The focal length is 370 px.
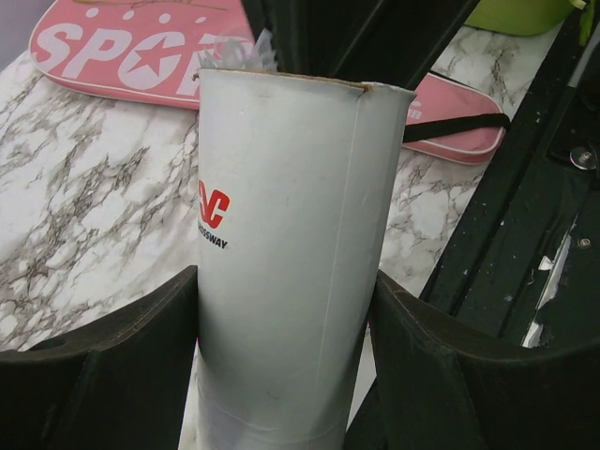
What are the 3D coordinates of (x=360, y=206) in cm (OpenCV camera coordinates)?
(1.6, -0.6, 9.8)

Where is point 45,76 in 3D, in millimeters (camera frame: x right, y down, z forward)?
(-394, -235, 556)

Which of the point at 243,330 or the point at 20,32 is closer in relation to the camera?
the point at 243,330

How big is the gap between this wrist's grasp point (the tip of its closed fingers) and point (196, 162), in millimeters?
346

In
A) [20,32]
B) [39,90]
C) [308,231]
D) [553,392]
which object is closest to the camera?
[553,392]

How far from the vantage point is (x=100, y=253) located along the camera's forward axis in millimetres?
420

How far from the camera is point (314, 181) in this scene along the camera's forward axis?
3.60 inches

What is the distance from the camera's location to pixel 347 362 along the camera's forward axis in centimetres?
12.2

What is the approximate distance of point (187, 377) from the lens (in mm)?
123

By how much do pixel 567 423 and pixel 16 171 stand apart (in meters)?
0.616

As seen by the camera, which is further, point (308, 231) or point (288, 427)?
point (288, 427)

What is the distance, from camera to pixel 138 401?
0.085 metres

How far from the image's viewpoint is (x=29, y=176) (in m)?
0.479

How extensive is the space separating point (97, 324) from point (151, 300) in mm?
19

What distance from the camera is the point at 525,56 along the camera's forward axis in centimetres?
46.0

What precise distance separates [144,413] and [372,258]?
0.242 feet

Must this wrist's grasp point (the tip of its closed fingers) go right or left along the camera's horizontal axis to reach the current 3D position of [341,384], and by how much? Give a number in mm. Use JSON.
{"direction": "right", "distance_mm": 20}

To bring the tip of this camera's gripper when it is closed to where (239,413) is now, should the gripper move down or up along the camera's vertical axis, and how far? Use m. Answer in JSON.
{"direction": "down", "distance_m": 0.041}

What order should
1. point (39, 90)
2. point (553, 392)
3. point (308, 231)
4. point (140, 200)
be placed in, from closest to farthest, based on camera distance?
point (553, 392) < point (308, 231) < point (140, 200) < point (39, 90)

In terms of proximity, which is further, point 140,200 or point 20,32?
point 20,32

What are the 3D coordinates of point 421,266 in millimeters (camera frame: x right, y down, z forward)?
(120, 37, 369)

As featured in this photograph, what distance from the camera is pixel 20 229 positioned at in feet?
1.469

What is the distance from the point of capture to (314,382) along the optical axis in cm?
11.5

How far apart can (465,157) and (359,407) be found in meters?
0.274

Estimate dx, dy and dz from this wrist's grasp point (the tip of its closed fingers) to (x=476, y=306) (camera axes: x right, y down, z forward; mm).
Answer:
(173, 54, 200)

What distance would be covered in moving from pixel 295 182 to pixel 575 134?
0.446 m

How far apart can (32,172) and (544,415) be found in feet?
1.947
